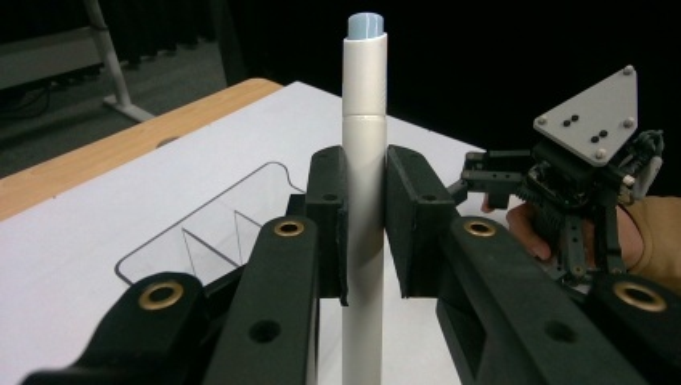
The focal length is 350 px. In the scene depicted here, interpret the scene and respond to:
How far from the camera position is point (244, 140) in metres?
0.468

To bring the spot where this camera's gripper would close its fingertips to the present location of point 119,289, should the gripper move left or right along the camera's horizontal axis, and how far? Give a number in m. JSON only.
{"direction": "left", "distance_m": 0.191}

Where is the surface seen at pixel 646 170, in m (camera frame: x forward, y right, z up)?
(0.257, 0.227, 0.016)

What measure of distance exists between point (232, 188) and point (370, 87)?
16.5 cm

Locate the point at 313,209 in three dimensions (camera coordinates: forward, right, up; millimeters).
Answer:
(78, -6, -4)

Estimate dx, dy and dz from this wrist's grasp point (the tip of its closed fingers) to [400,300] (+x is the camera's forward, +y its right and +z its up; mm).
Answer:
(190, 42, -92)

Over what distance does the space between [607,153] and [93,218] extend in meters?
0.432

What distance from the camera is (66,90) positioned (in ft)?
5.973

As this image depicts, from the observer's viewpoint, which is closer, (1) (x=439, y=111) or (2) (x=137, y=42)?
(1) (x=439, y=111)

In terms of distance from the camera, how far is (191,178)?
39.7 cm

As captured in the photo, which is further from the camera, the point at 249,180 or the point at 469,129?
the point at 469,129

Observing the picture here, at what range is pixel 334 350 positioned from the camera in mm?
264

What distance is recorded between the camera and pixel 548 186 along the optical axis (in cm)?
26.9

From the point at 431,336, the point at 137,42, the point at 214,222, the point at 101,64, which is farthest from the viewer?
the point at 137,42

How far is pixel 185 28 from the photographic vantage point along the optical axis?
2.282 m

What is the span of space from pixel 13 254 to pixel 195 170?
0.575ft

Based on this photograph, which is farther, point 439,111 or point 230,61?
point 230,61

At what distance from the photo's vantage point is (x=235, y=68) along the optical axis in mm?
1466

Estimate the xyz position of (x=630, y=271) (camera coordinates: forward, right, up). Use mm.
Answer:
(295, 247, -68)

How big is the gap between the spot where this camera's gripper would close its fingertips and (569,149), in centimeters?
19.4

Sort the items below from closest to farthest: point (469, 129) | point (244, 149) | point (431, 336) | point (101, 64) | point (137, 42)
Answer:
1. point (431, 336)
2. point (244, 149)
3. point (469, 129)
4. point (101, 64)
5. point (137, 42)

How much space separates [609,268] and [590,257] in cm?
2.5

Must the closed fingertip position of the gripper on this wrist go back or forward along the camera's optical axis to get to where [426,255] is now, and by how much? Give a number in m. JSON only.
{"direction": "back", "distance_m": 0.030}

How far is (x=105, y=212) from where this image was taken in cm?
34.5

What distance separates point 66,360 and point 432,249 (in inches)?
11.18

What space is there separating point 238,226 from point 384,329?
14.1 centimetres

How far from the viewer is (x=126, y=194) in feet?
1.203
